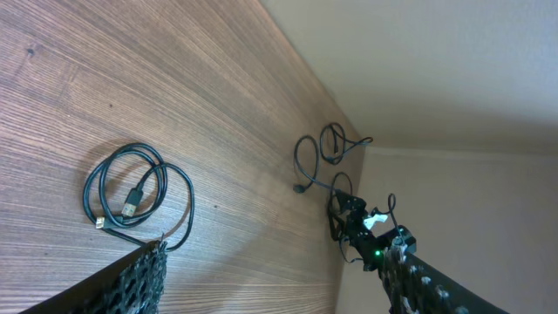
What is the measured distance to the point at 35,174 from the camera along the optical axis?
0.273 m

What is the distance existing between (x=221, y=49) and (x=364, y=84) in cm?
38.4

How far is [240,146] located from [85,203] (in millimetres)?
257

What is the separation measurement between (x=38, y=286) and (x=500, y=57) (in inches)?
29.58

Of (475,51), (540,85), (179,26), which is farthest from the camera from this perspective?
(540,85)

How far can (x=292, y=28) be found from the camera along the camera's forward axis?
1.906ft

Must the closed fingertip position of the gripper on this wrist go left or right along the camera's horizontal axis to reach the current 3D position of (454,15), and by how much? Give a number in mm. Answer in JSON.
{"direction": "right", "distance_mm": 287}

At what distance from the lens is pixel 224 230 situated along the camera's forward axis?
19.23 inches

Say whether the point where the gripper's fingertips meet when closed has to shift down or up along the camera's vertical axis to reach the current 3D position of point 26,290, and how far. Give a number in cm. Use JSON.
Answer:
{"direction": "down", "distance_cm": 9.6}

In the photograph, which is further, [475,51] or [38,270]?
[475,51]

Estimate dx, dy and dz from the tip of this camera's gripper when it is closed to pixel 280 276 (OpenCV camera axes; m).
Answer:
(0.003, 0.234, 0.545)

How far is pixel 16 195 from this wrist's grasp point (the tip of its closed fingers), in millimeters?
297

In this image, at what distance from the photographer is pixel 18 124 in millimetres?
261

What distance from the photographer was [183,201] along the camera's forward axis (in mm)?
415

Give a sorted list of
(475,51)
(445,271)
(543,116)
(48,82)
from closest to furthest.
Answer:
(48,82)
(475,51)
(543,116)
(445,271)

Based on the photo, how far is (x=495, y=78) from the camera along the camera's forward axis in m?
0.560

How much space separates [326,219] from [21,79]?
28.41 inches

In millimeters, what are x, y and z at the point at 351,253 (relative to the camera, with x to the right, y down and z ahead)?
(248, 328, 969)

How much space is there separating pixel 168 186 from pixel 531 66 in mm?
657

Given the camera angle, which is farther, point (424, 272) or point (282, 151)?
point (282, 151)

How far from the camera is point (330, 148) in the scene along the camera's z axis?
815 mm

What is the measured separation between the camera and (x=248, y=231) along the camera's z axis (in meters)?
0.539

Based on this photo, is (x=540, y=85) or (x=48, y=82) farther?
(x=540, y=85)

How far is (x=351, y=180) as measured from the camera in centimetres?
96.3

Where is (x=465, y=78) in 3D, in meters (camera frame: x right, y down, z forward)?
(0.386, -0.166, 0.583)

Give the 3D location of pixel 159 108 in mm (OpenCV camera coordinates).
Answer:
(-160, -66, 375)

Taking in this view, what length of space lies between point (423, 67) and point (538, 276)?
0.604 meters
